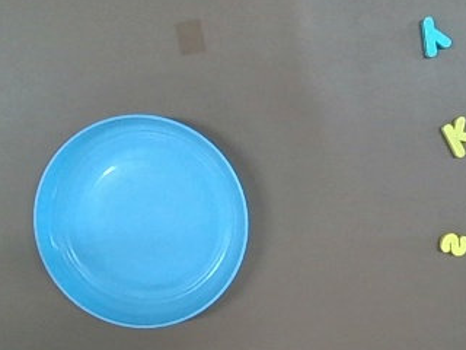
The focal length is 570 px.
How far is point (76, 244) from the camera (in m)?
0.54
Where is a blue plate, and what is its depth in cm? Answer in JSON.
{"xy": [140, 201], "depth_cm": 53.2}
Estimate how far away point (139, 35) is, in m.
0.52
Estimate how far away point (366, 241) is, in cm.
53.7
